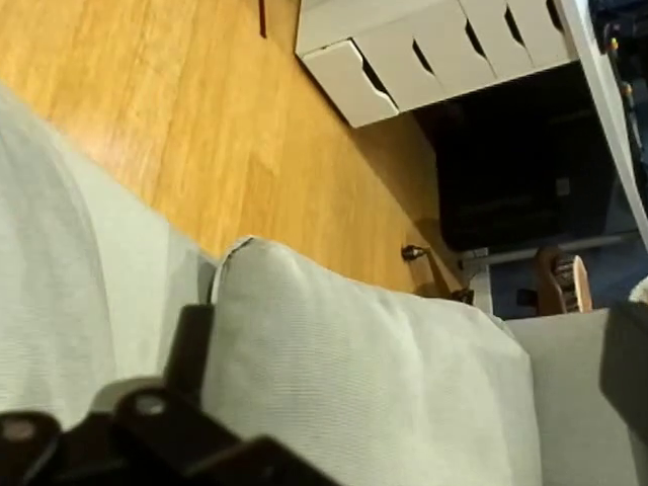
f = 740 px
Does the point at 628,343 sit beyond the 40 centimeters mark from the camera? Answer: No.
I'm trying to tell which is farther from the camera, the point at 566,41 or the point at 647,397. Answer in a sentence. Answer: Between the point at 566,41 and the point at 647,397, the greater distance from the camera belongs to the point at 566,41.
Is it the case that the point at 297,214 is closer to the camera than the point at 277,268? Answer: No.
